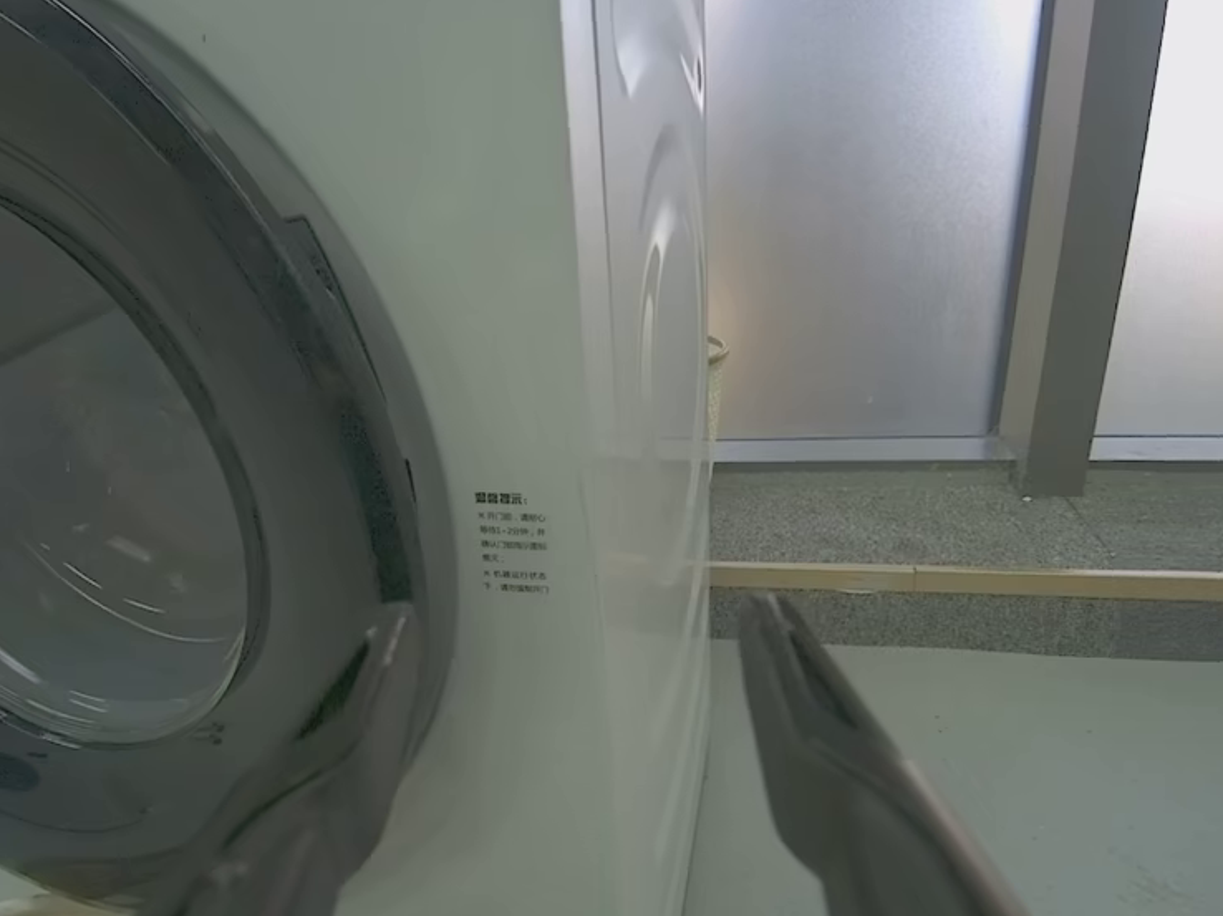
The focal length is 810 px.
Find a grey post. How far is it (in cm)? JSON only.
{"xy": [1073, 196], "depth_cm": 99.9}
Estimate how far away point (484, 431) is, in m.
0.323
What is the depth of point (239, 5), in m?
0.278
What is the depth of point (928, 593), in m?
1.010
